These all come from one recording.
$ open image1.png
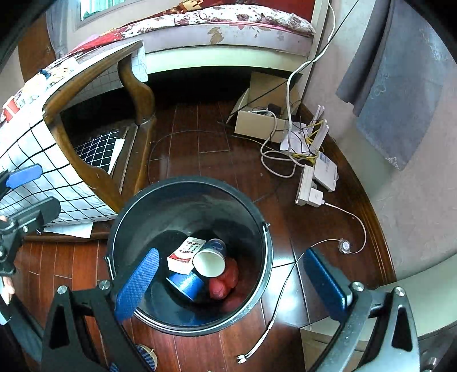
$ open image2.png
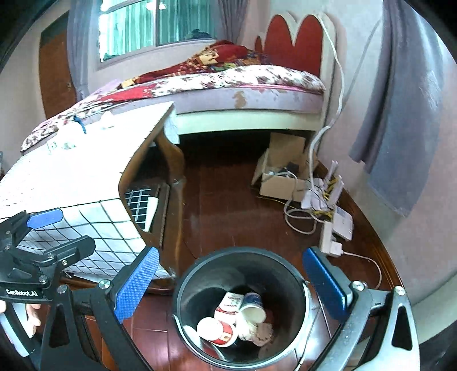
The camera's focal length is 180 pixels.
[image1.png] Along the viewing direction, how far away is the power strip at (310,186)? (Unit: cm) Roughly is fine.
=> ~52 cm
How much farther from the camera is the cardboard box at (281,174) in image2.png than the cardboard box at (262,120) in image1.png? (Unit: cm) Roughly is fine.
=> 15 cm
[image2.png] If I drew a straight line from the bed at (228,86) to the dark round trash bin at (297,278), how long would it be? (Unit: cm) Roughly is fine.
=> ~71 cm
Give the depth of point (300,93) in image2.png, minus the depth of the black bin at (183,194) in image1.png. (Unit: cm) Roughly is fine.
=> 36 cm
